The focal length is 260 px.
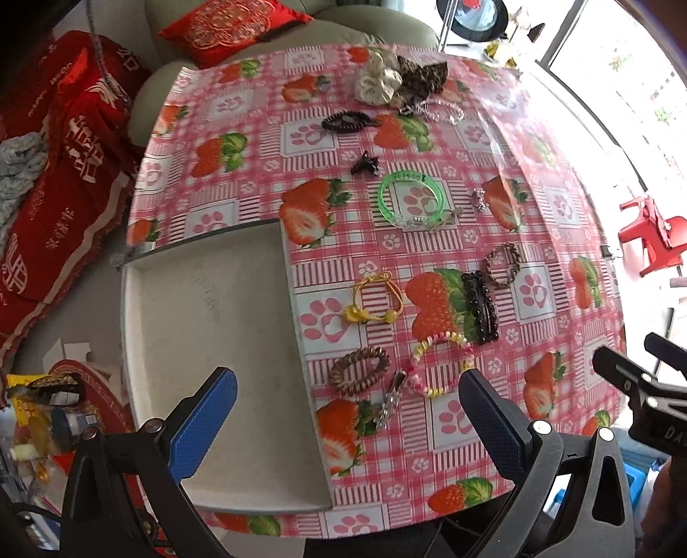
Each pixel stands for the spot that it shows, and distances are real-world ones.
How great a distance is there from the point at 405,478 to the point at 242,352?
0.219m

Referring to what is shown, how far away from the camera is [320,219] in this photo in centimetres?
28.2

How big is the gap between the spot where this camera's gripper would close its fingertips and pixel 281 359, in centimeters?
13.7

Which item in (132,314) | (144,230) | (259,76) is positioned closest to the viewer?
(132,314)

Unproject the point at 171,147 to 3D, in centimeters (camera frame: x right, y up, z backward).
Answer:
(-28.1, 23.5, -31.0)

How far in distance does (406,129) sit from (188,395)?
0.432 metres

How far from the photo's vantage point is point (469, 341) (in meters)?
0.258

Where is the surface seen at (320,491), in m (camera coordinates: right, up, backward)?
(-0.027, -0.207, -0.220)

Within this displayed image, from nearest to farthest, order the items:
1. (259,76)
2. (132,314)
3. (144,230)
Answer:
(132,314) → (144,230) → (259,76)

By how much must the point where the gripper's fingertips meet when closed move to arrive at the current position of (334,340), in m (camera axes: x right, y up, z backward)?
(-0.011, -0.011, -0.126)

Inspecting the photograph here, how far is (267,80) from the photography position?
13.38 inches

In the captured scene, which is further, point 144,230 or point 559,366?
point 144,230

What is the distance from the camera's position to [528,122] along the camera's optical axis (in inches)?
13.23

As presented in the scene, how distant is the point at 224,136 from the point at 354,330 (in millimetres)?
330

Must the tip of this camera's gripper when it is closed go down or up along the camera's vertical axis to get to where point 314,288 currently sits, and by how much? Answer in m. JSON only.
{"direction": "up", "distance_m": 0.040}

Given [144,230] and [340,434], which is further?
[144,230]

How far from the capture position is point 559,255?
0.280m

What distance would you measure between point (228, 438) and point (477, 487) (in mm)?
290

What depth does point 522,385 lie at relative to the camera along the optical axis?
24.8cm

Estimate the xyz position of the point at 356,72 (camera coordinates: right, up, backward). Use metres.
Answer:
(0.018, 0.384, -0.343)

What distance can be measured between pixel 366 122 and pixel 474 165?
0.524 ft

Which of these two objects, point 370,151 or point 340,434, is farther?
point 370,151

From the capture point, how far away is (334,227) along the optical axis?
11.02 inches

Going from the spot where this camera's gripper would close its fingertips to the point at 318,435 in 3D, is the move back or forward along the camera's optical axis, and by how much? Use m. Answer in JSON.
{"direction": "forward", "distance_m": 0.081}

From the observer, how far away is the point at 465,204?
0.291 metres

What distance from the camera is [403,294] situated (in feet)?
0.877

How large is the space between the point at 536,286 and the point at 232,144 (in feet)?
1.461
